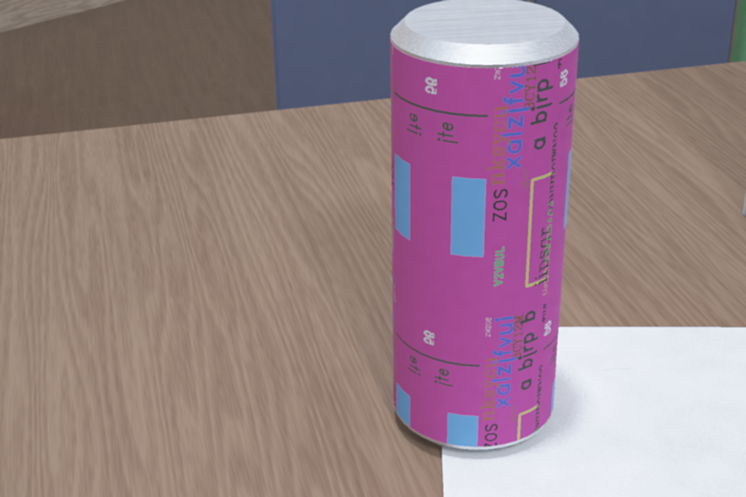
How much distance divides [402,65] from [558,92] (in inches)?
1.70

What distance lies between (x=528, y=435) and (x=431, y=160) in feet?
0.33

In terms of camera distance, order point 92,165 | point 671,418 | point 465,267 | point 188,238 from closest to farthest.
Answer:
point 465,267 < point 671,418 < point 188,238 < point 92,165

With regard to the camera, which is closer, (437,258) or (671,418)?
(437,258)

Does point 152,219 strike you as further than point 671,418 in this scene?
Yes

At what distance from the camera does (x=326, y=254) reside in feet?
1.61

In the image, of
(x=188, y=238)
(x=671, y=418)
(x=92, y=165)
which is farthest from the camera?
(x=92, y=165)

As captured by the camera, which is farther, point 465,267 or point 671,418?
point 671,418

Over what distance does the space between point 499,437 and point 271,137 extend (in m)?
0.29

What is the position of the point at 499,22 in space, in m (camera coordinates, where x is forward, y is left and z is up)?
(0.324, -0.035, 0.063)

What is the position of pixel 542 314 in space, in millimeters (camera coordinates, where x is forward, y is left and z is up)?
(349, -51, -20)

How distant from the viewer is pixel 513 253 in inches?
13.07

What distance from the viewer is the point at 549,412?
1.230 feet

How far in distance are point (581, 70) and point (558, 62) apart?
1465 millimetres

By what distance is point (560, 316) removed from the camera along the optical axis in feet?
1.46

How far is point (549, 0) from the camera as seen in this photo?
5.530ft

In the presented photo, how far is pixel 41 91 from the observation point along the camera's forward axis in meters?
2.63

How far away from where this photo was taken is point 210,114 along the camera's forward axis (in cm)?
248.0

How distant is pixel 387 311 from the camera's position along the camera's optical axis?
0.45 m

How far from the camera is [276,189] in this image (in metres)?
0.55

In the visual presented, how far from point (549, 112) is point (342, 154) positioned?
0.910ft

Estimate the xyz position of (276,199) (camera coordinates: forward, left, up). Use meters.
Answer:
(0.542, 0.045, 0.023)

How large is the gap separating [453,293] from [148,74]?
8.132ft
